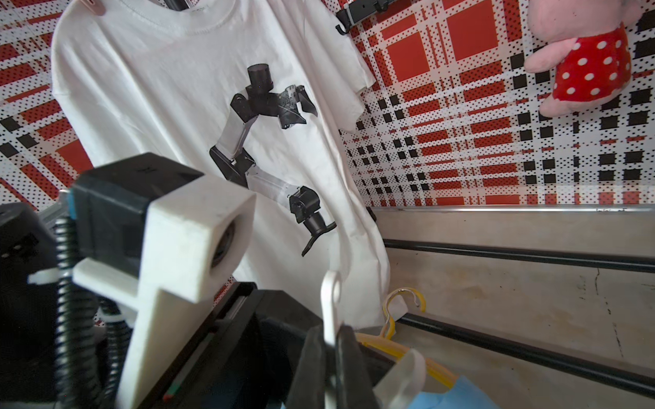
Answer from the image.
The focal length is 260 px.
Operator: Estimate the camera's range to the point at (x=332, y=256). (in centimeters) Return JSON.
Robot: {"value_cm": 51.1}
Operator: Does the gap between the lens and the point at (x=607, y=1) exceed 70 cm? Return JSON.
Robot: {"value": false}
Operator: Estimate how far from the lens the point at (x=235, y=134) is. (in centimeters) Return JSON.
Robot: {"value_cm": 41.5}
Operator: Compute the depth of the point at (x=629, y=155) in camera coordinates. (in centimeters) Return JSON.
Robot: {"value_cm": 43.6}
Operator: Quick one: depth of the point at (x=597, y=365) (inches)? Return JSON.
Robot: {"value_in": 11.7}
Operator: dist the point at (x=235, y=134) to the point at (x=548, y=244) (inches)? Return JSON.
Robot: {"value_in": 22.2}
